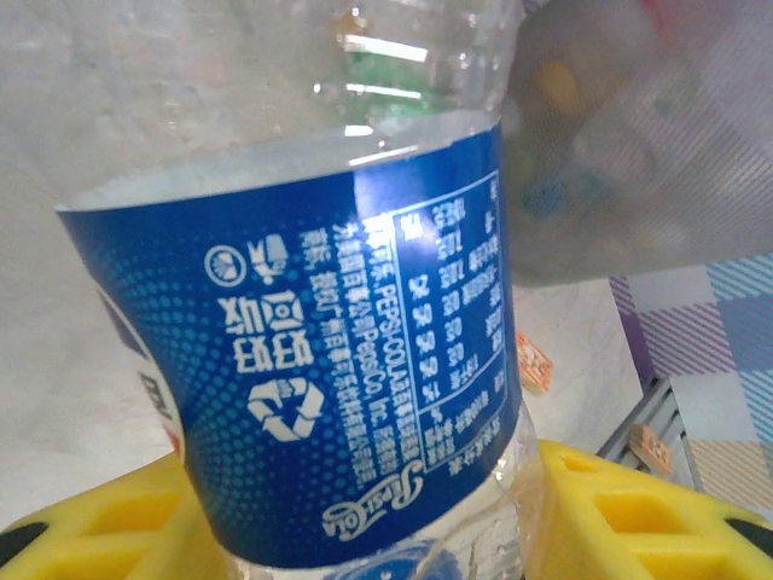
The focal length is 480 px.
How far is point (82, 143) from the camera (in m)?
0.219
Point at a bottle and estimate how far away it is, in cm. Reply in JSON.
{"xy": [353, 260], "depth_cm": 4.9}
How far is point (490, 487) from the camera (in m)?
0.066
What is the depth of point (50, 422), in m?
0.193
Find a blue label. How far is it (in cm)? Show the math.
Location: (318, 325)
Opposite edges: (282, 184), (354, 557)
Size in the image = sqrt((354 - 282)^2 + (557 - 184)^2) = 380 px
Actual size ≈ 4.2 cm
Distance = focal length * actual size / size in the image = 480 * 4.2 / 380 = 5.3 cm
